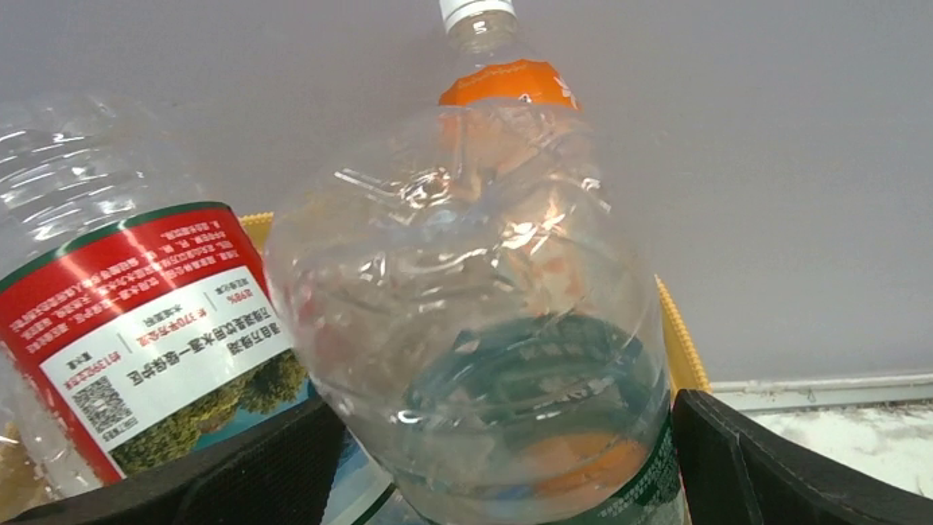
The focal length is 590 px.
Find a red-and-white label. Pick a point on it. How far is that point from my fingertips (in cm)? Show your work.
Where the fingertips would meet: pixel (506, 403), depth ≈ 14.9 cm
Red-and-white label: pixel (132, 319), depth ≈ 12.7 cm
Forward = object depth - fingertip depth = 12.7 - 14.9 = -2.2 cm
Right of the fingertips ≈ -8.1 cm
Down from the fingertips ≈ -2.1 cm
Distance = √(forward² + right² + down²) = √((-2.2)² + (-8.1)² + (-2.1)²) = 8.7 cm
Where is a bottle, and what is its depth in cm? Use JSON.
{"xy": [489, 370], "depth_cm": 10.9}
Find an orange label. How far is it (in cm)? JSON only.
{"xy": [528, 81], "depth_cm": 21.9}
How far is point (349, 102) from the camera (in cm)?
30.5
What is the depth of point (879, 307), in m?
0.50
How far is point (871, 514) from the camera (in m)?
0.07
